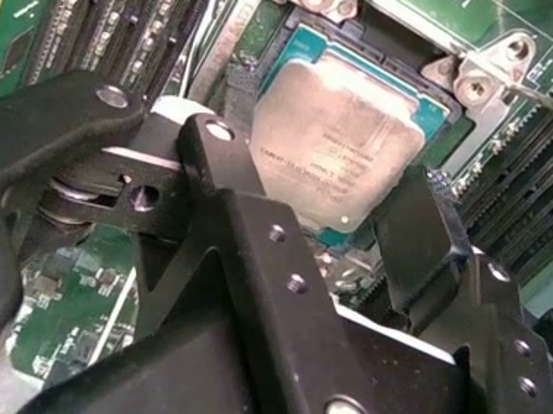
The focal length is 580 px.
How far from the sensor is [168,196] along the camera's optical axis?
10.5 centimetres

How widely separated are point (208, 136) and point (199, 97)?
0.05 meters

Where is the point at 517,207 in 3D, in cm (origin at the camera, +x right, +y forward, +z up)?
(7.0, 16.7, 0.0)

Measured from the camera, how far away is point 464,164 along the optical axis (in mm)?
161

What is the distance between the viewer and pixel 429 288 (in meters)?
0.12

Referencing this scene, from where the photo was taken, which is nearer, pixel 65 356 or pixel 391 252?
pixel 391 252

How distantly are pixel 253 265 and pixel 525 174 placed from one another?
0.11 m

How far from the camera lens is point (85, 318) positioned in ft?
0.67

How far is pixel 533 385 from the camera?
0.09 m

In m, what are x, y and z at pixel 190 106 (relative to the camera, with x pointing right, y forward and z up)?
(-0.018, 0.125, 0.022)

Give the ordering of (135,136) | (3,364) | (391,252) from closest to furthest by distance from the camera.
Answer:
(3,364)
(135,136)
(391,252)

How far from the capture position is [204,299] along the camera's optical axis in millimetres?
88

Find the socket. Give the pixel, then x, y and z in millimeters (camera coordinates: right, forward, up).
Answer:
[395, 51], at (30, 143, 39)

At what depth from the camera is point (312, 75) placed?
141 mm

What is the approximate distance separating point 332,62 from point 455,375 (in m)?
0.08

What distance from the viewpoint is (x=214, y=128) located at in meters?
0.11

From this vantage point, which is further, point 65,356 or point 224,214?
point 65,356

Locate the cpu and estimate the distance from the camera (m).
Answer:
[340,139], 0.150 m
